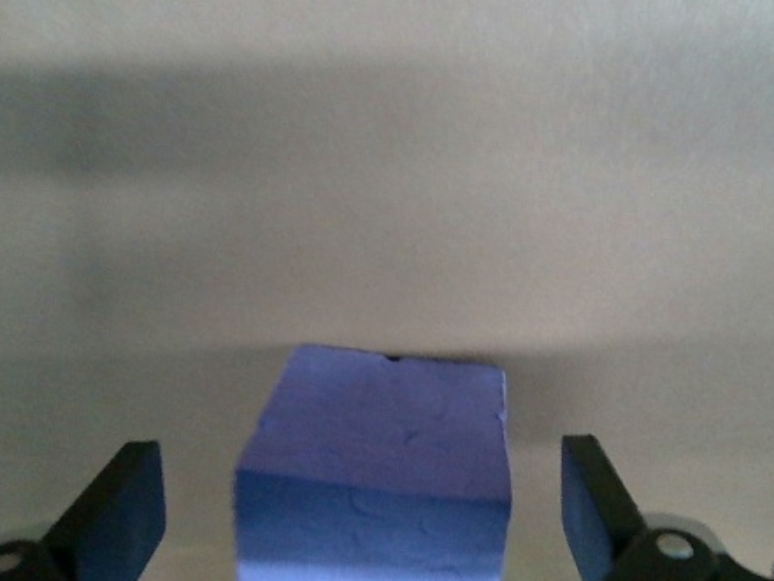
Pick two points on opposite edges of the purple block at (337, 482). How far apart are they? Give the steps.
Actual span: about 5.4 cm
Edges: (236, 481), (509, 485)
Apparent span = sqrt((509 - 236)^2 + (485 - 481)^2) = 273 px
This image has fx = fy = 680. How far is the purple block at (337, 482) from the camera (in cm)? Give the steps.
Depth = focal length * actual span / apparent span = 680 * 5.4 / 273 = 13.5 cm
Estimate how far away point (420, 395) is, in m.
0.170
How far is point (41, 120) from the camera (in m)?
0.180
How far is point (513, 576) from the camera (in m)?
0.206
